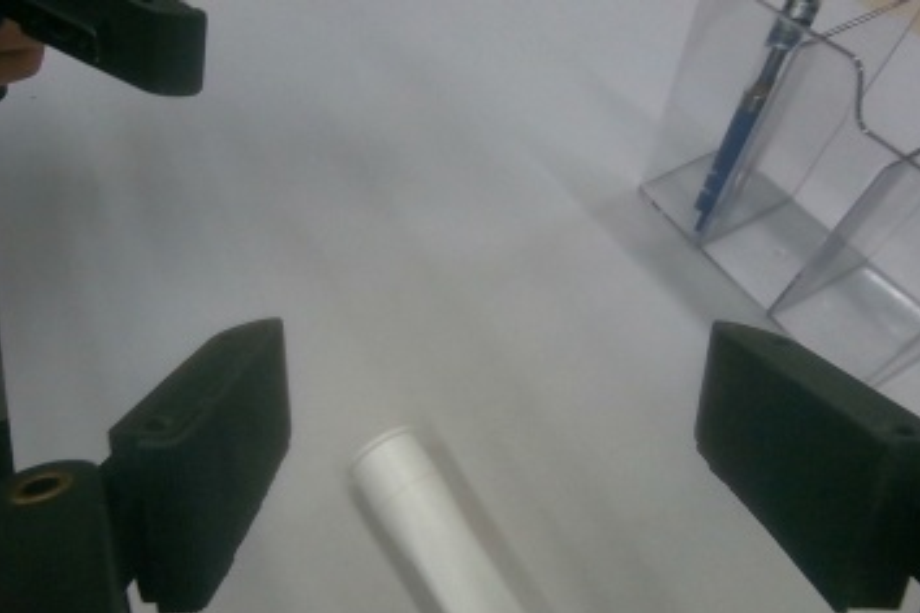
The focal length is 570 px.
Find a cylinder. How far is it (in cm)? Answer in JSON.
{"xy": [432, 518], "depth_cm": 16.9}
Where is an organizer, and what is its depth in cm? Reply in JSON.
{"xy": [851, 167], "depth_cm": 16.7}
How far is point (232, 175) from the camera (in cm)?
28.3
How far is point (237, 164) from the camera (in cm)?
28.6
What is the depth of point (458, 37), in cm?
33.7
